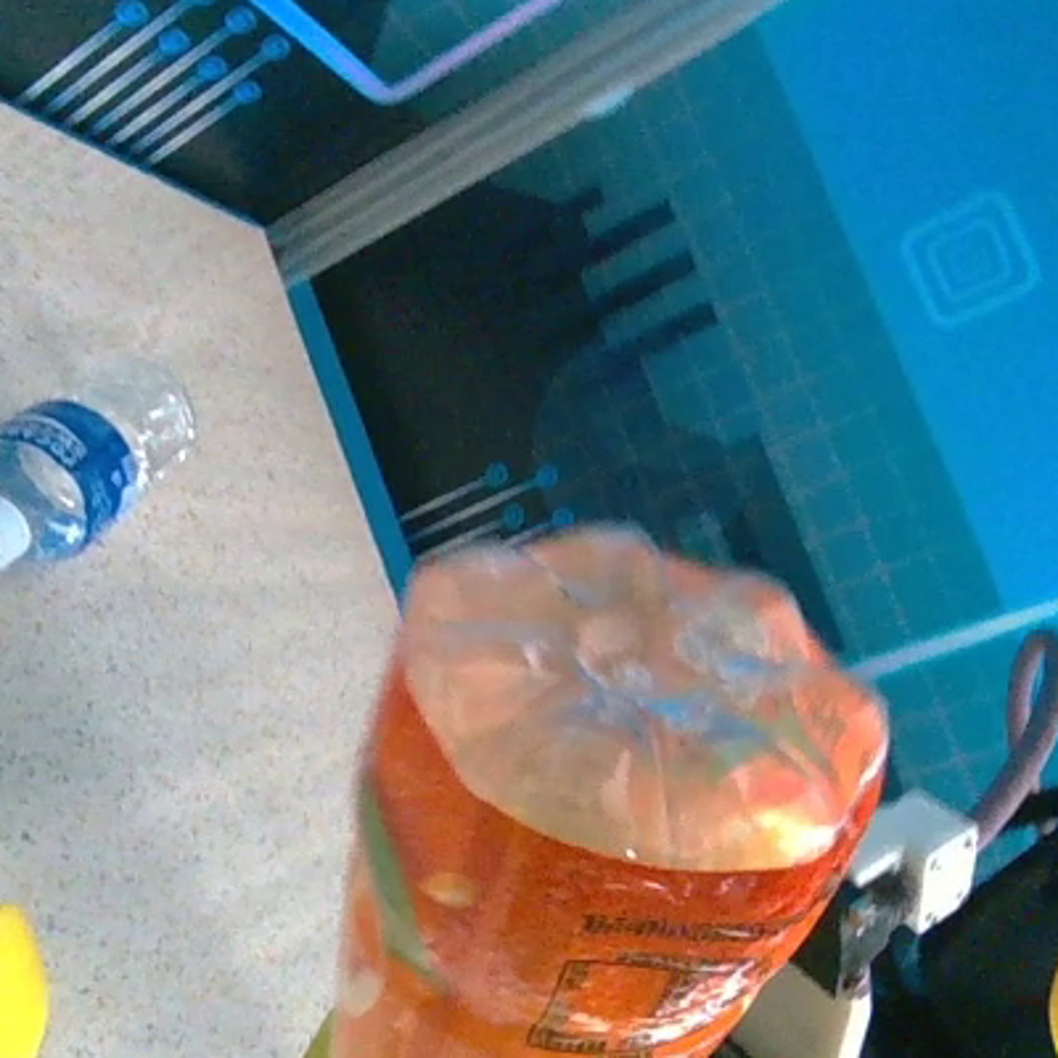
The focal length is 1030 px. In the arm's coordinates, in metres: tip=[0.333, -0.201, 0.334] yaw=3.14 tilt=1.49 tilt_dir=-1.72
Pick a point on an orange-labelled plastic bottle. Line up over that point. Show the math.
Orange-labelled plastic bottle: at (588, 932)
Where the gripper would land: left of the picture
Error right in the picture ≈ 0.011 m
Error up in the picture ≈ 0.010 m
Picture right, in the arm's axes = (cos(yaw), sin(yaw)) = (cos(3.14), sin(3.14)) = (-1.000, 0.002)
Picture up, in the arm's axes = (-sin(yaw), cos(yaw)) = (-0.002, -1.000)
Move = error right × picture right + error up × picture up = 0.011 × (-1.000, 0.002) + 0.010 × (-0.002, -1.000) = (-0.011, -0.010) m
New position = tip + move = (0.333, -0.201) + (-0.011, -0.010) = (0.322, -0.211) m
Distance to move = √((-0.011)² + (-0.010)²) = 0.015 m
Lined up to begin with (within 0.02 m)? 0.015 < 0.02, so yes
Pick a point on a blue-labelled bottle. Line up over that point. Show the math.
Blue-labelled bottle: at (59, 472)
Where the gripper would land: left of the picture
Error right in the picture ≈ 0.016 m
Error up in the picture ≈ 0.324 m
Picture right, in the arm's axes = (cos(yaw), sin(yaw)) = (cos(3.14), sin(3.14)) = (-1.000, 0.002)
Picture up, in the arm's axes = (-sin(yaw), cos(yaw)) = (-0.002, -1.000)
Move = error right × picture right + error up × picture up = 0.016 × (-1.000, 0.002) + 0.324 × (-0.002, -1.000) = (-0.017, -0.324) m
New position = tip + move = (0.333, -0.201) + (-0.017, -0.324) = (0.316, -0.525) m
Distance to move = √((-0.017)² + (-0.324)²) = 0.324 m
Lined up to begin with (within 0.02 m)? 0.324 ≥ 0.02, so no
